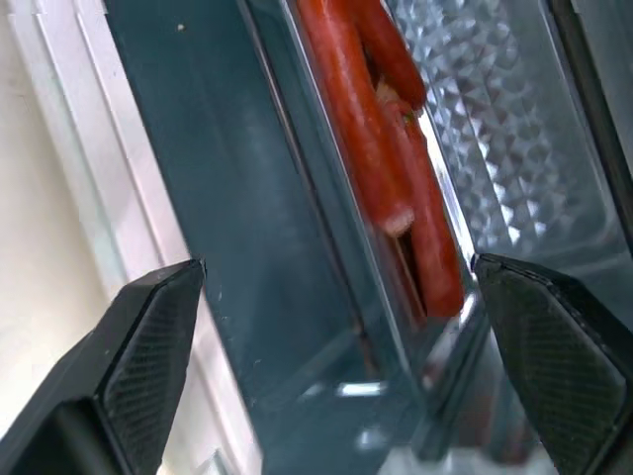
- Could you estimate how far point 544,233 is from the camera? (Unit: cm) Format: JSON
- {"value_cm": 24.6}
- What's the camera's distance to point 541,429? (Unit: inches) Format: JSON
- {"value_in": 2.9}
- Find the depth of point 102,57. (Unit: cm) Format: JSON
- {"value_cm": 11.7}
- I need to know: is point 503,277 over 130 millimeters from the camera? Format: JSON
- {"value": false}
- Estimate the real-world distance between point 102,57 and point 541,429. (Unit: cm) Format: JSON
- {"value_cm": 14.8}
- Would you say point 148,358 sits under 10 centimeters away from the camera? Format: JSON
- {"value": true}
